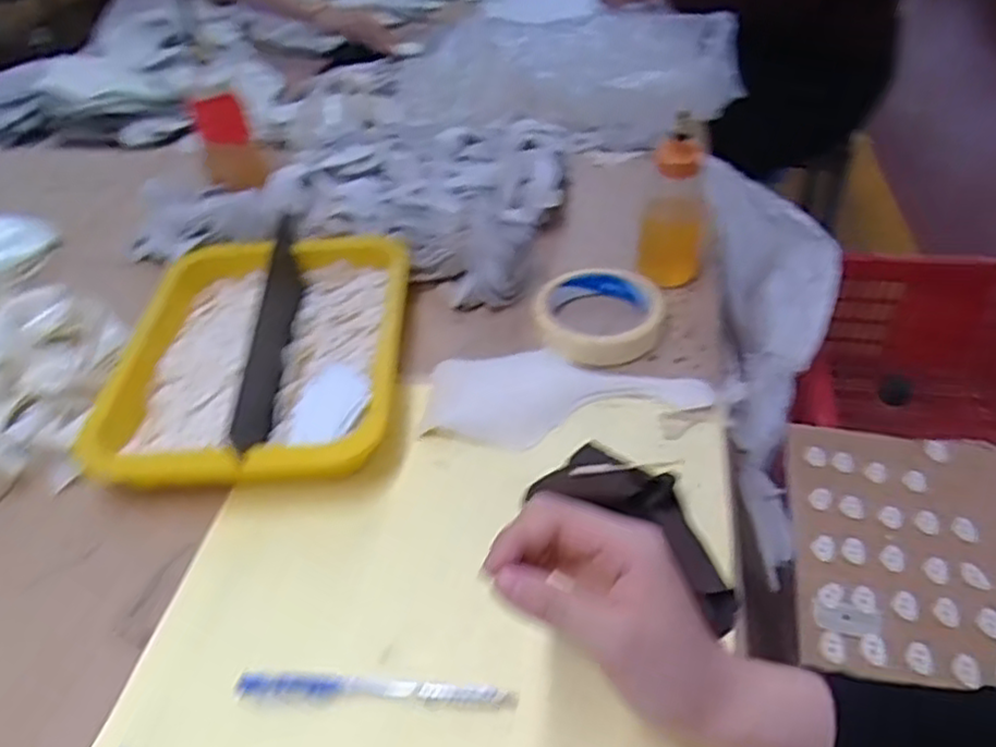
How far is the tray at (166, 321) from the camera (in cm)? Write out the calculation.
Endpoints: (96, 401), (394, 401)
Actual size ≈ 21.6 cm
Size in the image = 394 - 96 = 298 px
Focal length ≈ 730 px
Distance from the camera = focal length * actual size / size in the image = 730 * 21.6 / 298 = 52.9 cm
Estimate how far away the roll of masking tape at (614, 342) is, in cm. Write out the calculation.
Endpoints: (532, 317), (666, 317)
Actual size ≈ 10.4 cm
Size in the image = 666 - 532 = 134 px
Distance from the camera = focal length * actual size / size in the image = 730 * 10.4 / 134 = 56.7 cm
